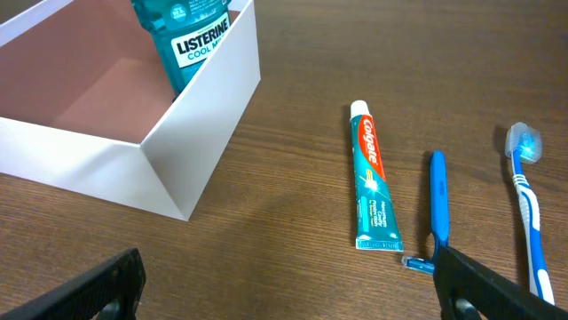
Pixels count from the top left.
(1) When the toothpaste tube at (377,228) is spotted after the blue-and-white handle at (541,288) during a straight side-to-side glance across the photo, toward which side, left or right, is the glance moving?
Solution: Left
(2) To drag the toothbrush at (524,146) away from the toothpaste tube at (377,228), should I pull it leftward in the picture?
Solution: No
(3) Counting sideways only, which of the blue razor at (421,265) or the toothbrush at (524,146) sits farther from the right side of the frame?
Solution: The blue razor
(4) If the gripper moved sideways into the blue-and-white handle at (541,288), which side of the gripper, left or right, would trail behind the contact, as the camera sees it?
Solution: Left
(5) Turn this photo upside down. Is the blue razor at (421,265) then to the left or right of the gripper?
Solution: Left
